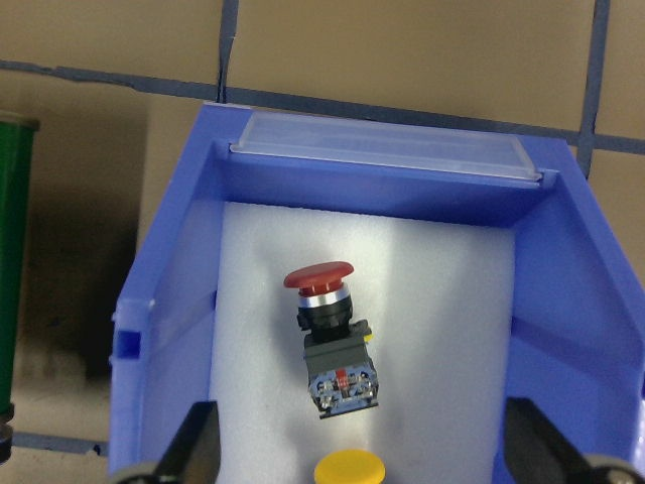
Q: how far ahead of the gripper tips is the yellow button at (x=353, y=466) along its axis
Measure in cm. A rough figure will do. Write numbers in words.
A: Nine centimetres
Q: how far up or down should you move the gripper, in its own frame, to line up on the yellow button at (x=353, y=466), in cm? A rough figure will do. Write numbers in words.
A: Down: eight centimetres
